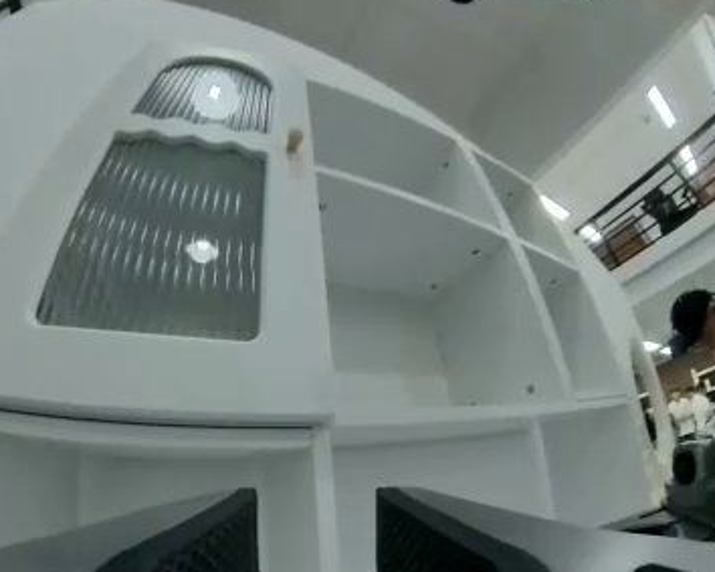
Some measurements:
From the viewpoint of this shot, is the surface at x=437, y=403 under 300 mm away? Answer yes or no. No
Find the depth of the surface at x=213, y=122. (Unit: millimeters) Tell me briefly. Depth: 349 mm.
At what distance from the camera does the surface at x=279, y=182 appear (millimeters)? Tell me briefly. The camera is 328 mm from the surface at x=279, y=182.
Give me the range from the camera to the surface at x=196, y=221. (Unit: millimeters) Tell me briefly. 263 mm from the camera.
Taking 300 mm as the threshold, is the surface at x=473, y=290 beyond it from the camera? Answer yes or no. Yes
